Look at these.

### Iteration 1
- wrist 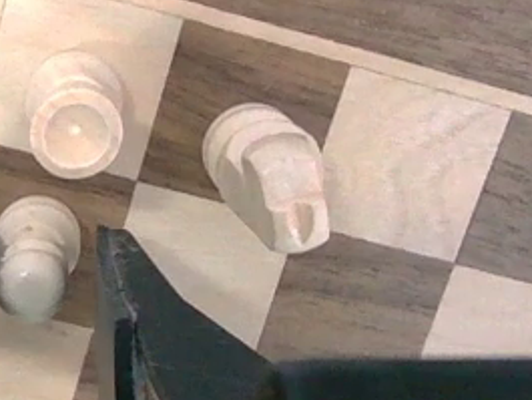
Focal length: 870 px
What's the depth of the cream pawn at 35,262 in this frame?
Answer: Estimated at 143 mm.
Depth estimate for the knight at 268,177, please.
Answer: 124 mm from the camera.
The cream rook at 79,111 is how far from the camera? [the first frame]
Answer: Roughly 134 mm from the viewpoint.
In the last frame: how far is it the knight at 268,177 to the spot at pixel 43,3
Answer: 52 mm or so.

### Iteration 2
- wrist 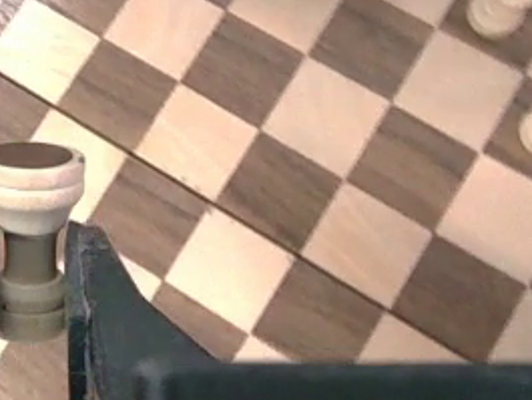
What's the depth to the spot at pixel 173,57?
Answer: Its depth is about 290 mm.
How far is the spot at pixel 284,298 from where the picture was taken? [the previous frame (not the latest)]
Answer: Roughly 169 mm from the viewpoint.

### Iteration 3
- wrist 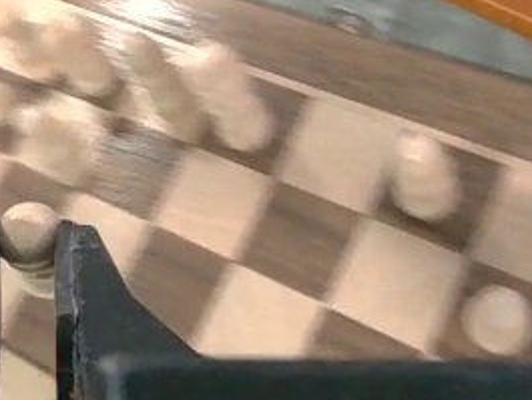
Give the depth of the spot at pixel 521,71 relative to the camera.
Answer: That's 308 mm.
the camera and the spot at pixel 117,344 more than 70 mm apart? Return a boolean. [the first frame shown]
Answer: true
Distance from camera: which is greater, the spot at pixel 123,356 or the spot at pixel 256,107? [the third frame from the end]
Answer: I'd go with the spot at pixel 256,107.
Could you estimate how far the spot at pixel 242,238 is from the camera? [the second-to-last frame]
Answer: The depth is 281 mm.
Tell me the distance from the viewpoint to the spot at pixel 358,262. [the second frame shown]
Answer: It's 282 mm away.
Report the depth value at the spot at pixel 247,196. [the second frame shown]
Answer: About 283 mm.
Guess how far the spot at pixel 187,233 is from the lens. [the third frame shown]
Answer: Its depth is about 286 mm.
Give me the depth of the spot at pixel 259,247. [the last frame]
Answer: I'd say 281 mm.
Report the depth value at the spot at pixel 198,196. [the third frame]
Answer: Roughly 290 mm.
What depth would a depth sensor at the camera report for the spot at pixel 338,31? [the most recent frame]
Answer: About 297 mm.
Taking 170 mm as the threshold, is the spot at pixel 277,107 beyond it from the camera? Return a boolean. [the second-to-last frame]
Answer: true
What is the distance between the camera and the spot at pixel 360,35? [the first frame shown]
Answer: 158 mm.
